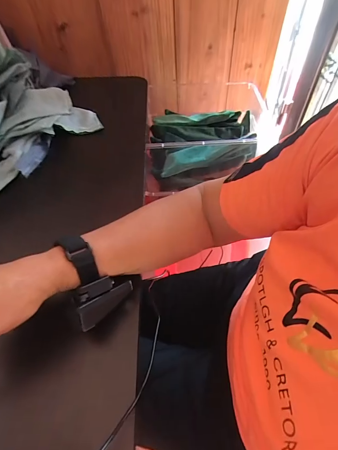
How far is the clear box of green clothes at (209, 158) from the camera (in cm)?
67.8
